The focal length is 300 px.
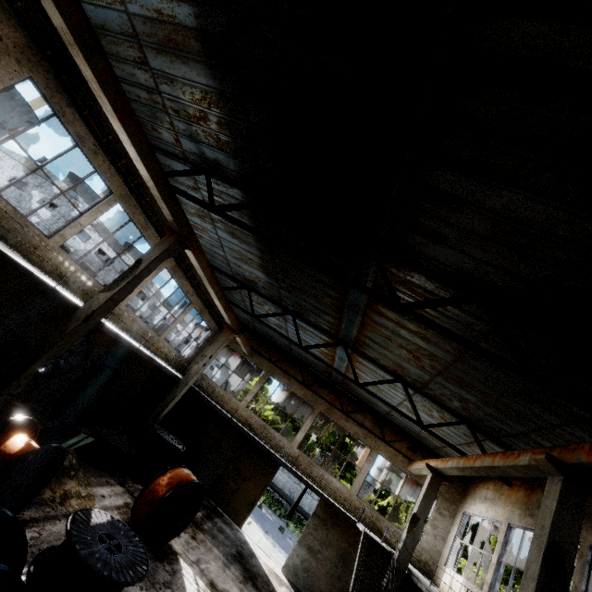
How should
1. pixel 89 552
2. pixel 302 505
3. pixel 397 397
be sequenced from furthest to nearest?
pixel 302 505, pixel 397 397, pixel 89 552

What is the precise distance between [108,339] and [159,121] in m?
9.87

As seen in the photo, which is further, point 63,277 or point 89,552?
point 63,277

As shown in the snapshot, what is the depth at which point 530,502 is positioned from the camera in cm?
1131

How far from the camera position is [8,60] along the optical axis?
23.4 ft

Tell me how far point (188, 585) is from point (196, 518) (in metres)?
5.03

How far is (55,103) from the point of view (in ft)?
27.0

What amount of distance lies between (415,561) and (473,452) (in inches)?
258

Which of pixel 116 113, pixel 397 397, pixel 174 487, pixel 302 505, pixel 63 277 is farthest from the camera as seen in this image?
pixel 302 505

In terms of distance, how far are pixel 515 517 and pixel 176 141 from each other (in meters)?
18.6

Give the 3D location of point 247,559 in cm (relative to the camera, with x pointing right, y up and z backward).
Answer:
(-220, -1194, -1343)

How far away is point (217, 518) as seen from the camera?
15.2m

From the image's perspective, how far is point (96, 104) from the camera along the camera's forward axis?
9.00m

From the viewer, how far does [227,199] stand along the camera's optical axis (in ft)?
33.7

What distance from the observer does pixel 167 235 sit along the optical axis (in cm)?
1028

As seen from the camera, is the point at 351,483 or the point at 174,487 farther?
the point at 351,483

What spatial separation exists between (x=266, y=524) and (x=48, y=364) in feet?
65.2

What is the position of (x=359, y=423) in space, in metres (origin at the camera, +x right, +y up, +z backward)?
(3.92, -7.88, -18.33)

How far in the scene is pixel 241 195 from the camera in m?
9.57

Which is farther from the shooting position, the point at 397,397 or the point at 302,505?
the point at 302,505

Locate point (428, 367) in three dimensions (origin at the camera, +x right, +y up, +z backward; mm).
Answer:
(4772, -2577, -10641)

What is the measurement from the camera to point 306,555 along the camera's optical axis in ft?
50.2

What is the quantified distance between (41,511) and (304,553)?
521 inches
